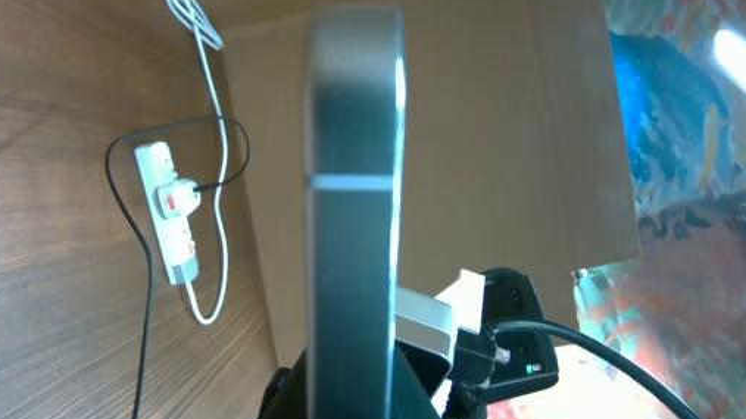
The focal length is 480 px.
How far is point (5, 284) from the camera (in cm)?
41.9
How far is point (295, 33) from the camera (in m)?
0.992
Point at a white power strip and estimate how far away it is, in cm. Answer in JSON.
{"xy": [172, 197], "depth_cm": 64.2}
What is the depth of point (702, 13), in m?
2.137
